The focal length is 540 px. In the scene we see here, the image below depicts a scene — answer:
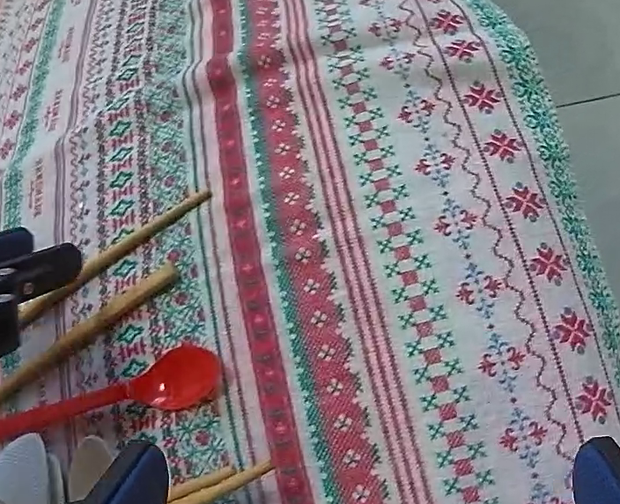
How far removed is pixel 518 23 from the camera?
0.64 meters

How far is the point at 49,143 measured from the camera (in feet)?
1.10

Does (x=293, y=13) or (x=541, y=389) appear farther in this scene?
(x=293, y=13)

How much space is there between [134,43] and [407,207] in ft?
0.79

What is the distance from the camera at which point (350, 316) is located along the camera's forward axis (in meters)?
0.23

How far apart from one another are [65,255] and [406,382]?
0.16 metres

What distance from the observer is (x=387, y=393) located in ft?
0.69

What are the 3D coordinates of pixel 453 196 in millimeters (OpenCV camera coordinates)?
(61, -25, 227)

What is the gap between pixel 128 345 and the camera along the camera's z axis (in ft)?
0.84

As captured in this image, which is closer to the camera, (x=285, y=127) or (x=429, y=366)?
(x=429, y=366)

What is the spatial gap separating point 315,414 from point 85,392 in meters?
0.12

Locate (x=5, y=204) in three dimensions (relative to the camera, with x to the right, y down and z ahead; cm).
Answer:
(-20.9, -3.5, 32.9)

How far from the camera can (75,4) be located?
408 millimetres

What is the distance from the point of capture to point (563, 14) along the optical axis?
625mm

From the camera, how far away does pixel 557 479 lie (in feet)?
0.57

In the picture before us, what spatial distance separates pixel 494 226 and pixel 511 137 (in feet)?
0.15

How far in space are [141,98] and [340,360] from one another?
19.9 cm

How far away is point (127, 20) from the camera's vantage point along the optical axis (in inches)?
14.40

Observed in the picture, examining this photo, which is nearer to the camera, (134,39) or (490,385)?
(490,385)

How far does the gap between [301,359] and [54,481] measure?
0.14 m

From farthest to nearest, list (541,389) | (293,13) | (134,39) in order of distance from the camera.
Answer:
1. (134,39)
2. (293,13)
3. (541,389)

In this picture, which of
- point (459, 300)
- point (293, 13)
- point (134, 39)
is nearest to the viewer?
point (459, 300)

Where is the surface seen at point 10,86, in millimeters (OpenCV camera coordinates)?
(-256, -142, 396)
